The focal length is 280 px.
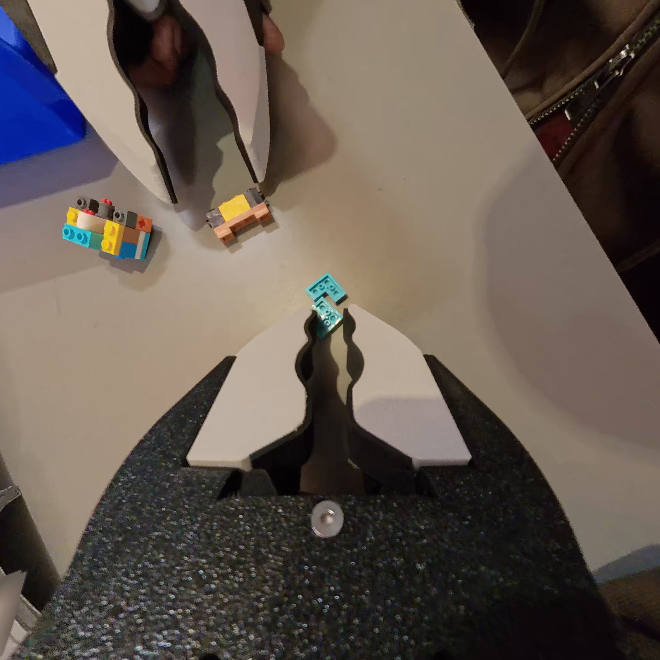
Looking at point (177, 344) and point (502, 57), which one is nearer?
point (177, 344)

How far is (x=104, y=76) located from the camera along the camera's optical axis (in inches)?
4.49

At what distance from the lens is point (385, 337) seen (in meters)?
0.10

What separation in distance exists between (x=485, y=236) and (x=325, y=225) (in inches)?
3.44

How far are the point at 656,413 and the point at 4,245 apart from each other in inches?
14.44

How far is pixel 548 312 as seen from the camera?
13.9cm

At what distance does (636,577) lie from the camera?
0.377 feet

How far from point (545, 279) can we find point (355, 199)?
109 mm

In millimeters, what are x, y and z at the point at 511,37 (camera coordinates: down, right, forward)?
(-195, 121, 185)

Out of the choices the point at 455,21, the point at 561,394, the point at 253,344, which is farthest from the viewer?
the point at 455,21

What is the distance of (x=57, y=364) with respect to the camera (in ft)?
0.51

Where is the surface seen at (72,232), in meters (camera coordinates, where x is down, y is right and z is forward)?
(-0.049, -0.129, 0.139)

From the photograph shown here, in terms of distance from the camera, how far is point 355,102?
171mm

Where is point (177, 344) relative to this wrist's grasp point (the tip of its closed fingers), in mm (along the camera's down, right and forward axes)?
(17, -83, 8)

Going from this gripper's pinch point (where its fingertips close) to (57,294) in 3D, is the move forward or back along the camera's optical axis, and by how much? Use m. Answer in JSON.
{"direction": "forward", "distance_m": 0.020}

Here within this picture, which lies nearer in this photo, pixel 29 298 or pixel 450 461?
pixel 450 461

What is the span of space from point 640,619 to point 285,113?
0.988 ft

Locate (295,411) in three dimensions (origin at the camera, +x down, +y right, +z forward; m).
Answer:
(0.022, -0.009, 0.075)

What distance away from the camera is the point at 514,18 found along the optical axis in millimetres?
178

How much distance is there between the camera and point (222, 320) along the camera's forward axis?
0.501 ft

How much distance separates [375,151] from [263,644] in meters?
0.20

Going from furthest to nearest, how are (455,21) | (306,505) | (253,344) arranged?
(455,21)
(253,344)
(306,505)

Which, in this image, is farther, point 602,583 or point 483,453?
point 602,583

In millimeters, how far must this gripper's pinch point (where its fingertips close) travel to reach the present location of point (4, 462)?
191

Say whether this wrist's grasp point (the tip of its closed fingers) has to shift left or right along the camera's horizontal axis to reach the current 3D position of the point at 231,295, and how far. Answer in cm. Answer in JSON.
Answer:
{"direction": "left", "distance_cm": 5.4}

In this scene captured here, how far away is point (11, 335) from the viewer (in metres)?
0.16

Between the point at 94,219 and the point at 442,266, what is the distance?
182 millimetres
